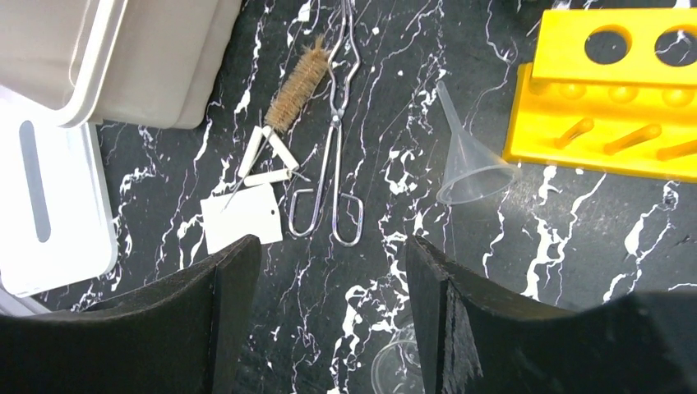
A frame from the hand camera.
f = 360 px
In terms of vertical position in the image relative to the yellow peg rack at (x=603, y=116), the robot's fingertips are further down.
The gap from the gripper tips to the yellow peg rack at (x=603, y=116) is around 9.2 in.
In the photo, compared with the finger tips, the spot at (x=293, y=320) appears lower.
